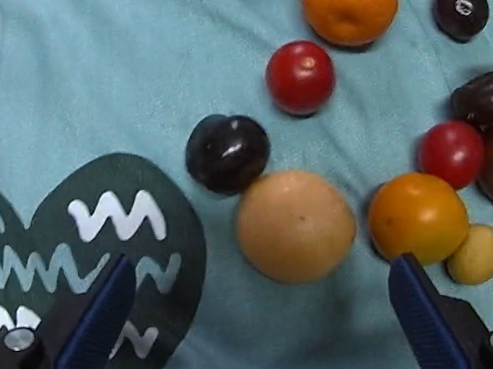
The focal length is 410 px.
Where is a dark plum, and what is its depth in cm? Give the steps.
Position in the image: (228, 152)
Edge pixels: (185, 153), (269, 157)
Apparent size = sqrt((269 - 185)**2 + (157 - 153)**2) = 84 px
Actual size ~ 3.2 cm
Distance from the camera = focal length * actual size / apparent size = 410 * 3.2 / 84 = 15.6 cm
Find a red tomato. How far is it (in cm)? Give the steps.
Position in the image: (300, 76)
Edge pixels: (289, 43), (312, 114)
Apparent size = sqrt((312 - 289)**2 + (114 - 43)**2) = 75 px
Actual size ~ 3.1 cm
Distance from the camera = focal length * actual size / apparent size = 410 * 3.1 / 75 = 16.9 cm
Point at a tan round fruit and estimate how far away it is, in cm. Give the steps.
Position in the image: (295, 227)
Edge pixels: (249, 187), (338, 265)
Apparent size = sqrt((338 - 249)**2 + (265 - 187)**2) = 118 px
Actual size ~ 4.4 cm
Distance from the camera = focal length * actual size / apparent size = 410 * 4.4 / 118 = 15.3 cm
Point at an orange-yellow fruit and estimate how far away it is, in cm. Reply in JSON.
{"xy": [418, 218], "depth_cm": 14.2}
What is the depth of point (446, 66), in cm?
20.0
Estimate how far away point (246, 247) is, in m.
0.149
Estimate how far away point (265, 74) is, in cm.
18.9
